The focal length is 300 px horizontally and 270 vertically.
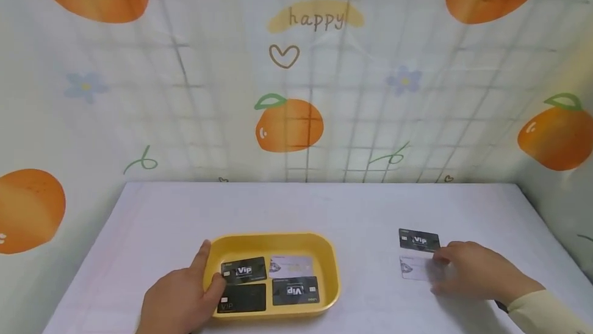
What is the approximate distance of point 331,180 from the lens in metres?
0.807

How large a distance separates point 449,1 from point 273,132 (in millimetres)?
410

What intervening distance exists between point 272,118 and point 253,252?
31.1cm

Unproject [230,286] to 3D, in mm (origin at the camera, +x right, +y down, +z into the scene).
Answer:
(-123, 249, 562)

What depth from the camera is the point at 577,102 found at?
0.610 m

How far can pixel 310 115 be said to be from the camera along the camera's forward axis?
2.165 feet

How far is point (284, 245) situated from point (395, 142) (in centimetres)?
36.6

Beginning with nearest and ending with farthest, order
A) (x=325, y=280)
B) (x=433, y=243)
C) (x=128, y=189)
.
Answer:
(x=325, y=280), (x=433, y=243), (x=128, y=189)

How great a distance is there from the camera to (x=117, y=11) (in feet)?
1.613

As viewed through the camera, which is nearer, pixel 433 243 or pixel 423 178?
pixel 433 243

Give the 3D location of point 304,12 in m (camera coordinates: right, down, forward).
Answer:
(0.014, -0.279, 0.500)

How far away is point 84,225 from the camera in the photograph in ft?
2.303

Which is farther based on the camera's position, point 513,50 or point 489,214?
point 489,214

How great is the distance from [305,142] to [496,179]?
0.537m

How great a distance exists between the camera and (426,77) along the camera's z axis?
0.578 metres

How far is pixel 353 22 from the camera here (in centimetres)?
51.6

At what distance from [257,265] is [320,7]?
526mm

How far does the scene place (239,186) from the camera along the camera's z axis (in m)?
0.794

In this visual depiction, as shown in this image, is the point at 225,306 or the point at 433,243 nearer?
the point at 225,306

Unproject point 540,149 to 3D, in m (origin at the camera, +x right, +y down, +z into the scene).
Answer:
(0.569, -0.045, 0.694)

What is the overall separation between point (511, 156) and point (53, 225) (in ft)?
3.389

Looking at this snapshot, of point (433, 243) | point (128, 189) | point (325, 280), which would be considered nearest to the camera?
point (325, 280)

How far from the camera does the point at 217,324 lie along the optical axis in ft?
1.650
